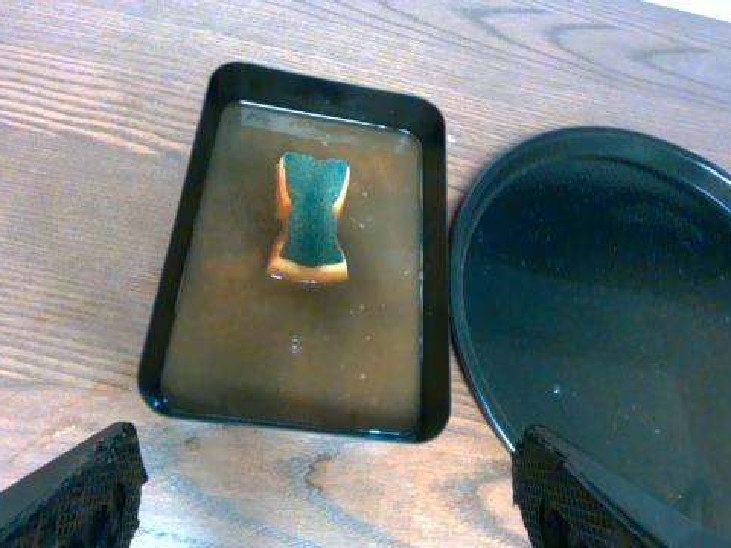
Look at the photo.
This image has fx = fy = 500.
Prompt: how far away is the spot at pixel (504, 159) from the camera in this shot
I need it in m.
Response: About 0.422 m

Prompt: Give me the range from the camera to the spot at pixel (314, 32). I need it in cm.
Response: About 45.7 cm

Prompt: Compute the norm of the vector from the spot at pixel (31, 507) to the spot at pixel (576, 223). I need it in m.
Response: About 0.443 m

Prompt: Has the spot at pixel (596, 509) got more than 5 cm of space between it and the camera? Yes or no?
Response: Yes

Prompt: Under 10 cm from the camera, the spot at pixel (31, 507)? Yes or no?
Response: Yes

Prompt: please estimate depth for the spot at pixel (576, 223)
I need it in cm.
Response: About 43.6 cm

